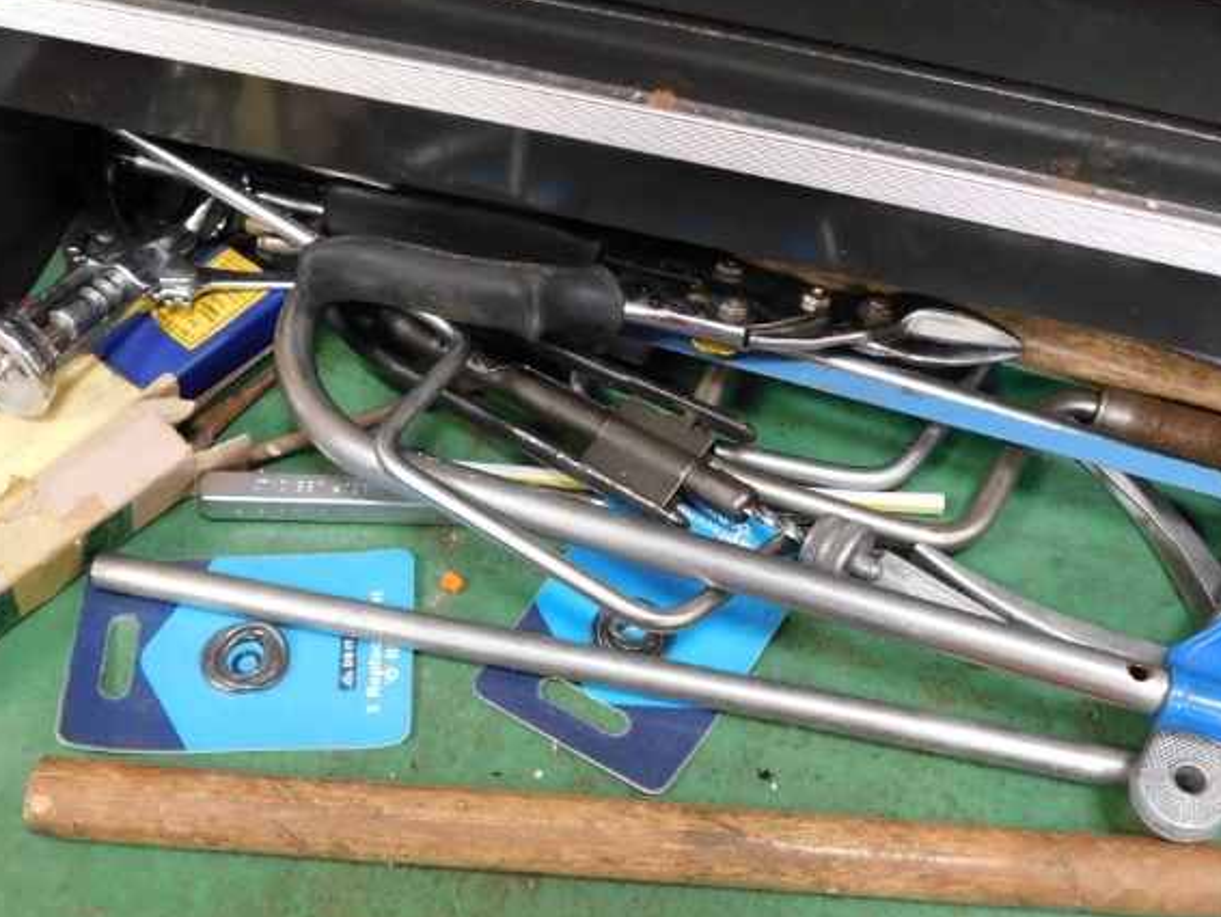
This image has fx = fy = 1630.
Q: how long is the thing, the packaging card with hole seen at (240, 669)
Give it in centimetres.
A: It measures roughly 10.2cm.
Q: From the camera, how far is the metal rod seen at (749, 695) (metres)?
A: Looks like 0.477m.
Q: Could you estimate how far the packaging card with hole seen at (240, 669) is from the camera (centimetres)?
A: Roughly 48.7cm.
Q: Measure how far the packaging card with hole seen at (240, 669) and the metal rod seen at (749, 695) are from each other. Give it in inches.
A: Best guess: 6.0in.
